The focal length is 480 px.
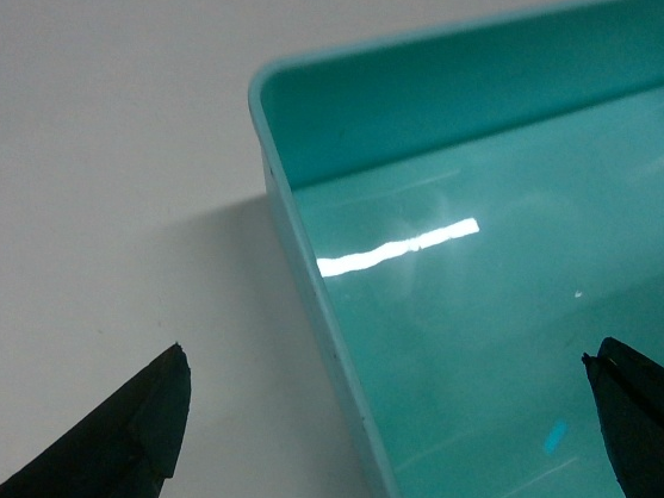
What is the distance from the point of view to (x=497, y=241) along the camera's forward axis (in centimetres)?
26.1

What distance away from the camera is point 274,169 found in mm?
149

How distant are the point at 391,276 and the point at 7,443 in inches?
7.07

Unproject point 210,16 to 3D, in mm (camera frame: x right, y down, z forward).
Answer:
(-65, -125, 262)

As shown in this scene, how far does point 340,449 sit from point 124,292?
0.398 ft

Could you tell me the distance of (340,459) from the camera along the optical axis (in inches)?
8.67

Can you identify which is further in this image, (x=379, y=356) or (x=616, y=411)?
(x=379, y=356)

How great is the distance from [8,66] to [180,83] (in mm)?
78

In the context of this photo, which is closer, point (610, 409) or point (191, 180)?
point (610, 409)

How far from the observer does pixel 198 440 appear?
212 mm

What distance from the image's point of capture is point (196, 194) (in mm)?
237

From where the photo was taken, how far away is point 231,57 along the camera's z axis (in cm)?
25.8

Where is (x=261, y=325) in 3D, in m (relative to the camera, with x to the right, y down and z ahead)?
(-0.033, 0.036, 0.227)

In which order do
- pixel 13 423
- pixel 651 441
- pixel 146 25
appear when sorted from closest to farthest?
pixel 651 441, pixel 13 423, pixel 146 25

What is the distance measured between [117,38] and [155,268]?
0.397 feet

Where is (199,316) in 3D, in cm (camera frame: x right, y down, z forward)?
(-6.0, 3.1, 22.4)

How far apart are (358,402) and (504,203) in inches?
6.65

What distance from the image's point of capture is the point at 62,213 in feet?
0.74

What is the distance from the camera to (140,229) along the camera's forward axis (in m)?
0.23

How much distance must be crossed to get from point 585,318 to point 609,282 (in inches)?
1.08

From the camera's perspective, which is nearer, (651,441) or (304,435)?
(651,441)

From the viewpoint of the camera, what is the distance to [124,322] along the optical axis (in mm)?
218

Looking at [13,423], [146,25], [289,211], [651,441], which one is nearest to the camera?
[651,441]
